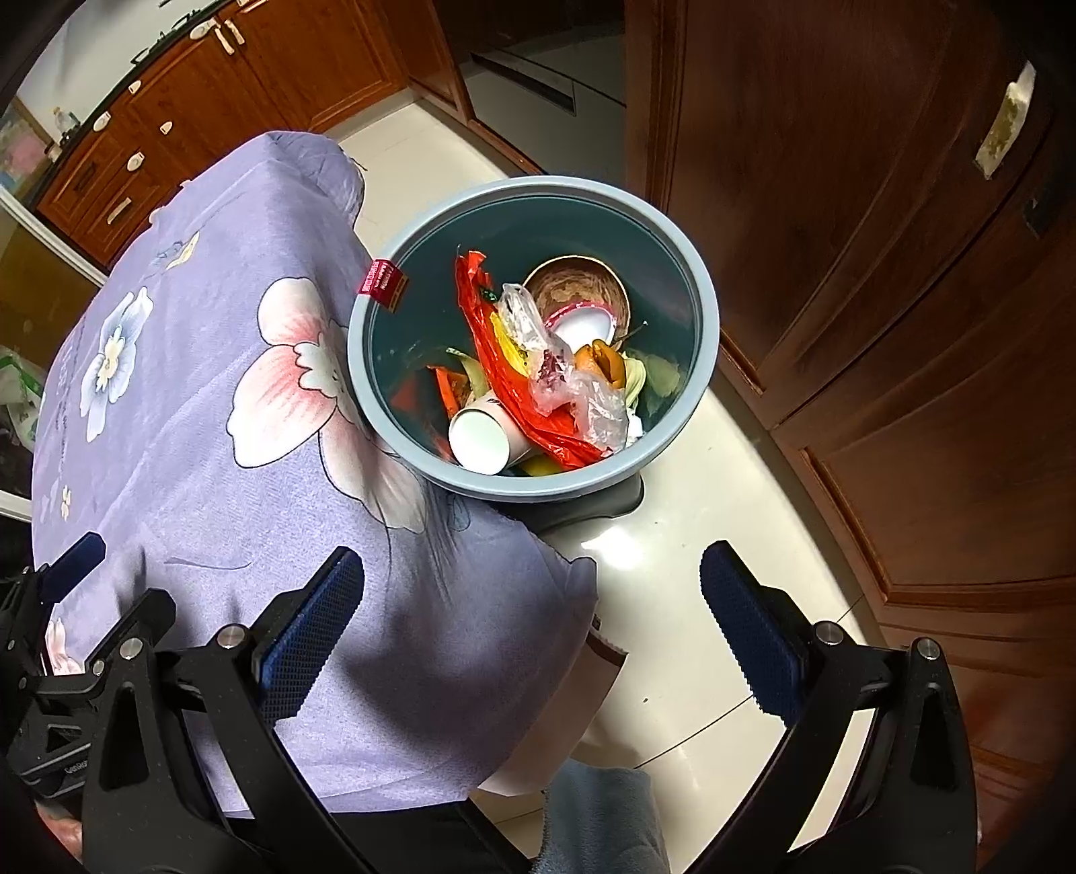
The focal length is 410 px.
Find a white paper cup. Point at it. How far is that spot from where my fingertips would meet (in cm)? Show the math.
Where the fingertips would meet: at (535, 548), depth ≈ 12.9 cm
White paper cup: at (481, 441), depth ≈ 29.8 cm
Forward = object depth − fingertip depth = 29.8 − 12.9 = 16.9 cm
Right of the fingertips ≈ -3.8 cm
Down from the fingertips ≈ -3.2 cm
Total distance = √(forward² + right² + down²) = √(16.9² + (-3.8)² + (-3.2)²) = 17.6 cm
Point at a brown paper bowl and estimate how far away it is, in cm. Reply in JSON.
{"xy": [578, 292], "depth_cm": 36.0}
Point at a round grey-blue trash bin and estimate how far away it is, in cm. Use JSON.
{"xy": [699, 296], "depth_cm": 22.7}
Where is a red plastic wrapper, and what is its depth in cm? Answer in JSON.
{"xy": [510, 397], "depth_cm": 28.6}
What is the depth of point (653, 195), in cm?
45.5
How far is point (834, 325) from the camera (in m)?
0.31
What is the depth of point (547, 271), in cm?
34.3
